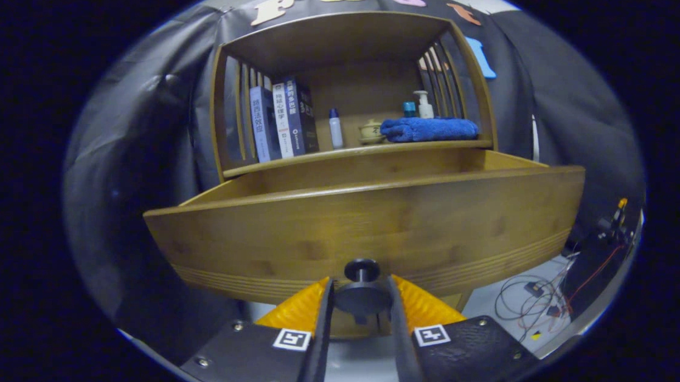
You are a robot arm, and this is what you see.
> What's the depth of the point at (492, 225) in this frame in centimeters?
12.9 centimeters.
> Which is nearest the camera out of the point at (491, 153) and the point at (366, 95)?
The point at (491, 153).
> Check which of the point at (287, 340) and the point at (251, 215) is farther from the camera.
The point at (251, 215).
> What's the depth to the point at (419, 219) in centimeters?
13.3 centimeters.
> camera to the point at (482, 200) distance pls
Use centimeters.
12.4 centimeters.
